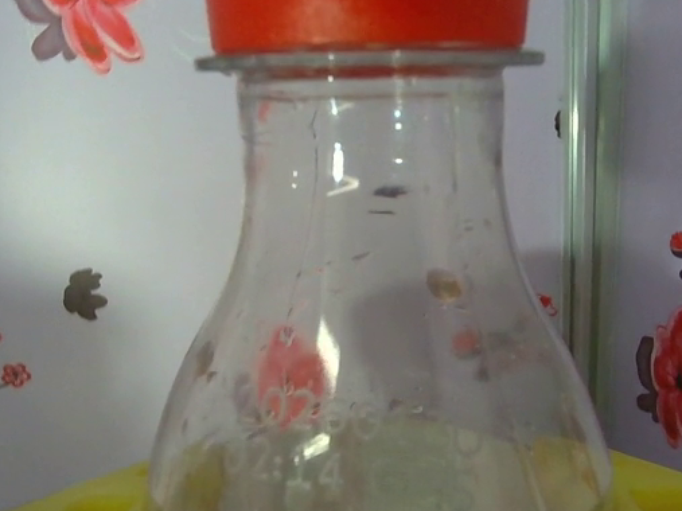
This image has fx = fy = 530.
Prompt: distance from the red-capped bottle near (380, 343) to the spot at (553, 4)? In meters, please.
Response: 0.434 meters

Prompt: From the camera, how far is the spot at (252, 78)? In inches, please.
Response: 2.9 inches.

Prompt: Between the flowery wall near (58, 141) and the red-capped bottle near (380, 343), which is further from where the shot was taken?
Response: The flowery wall is the farther one.

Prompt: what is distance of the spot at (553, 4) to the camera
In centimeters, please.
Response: Somewhere near 41.1 centimeters.

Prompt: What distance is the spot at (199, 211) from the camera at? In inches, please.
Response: Depth: 16.5 inches.

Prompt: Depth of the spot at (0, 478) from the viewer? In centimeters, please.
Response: The spot at (0, 478) sits about 44.9 centimeters away.

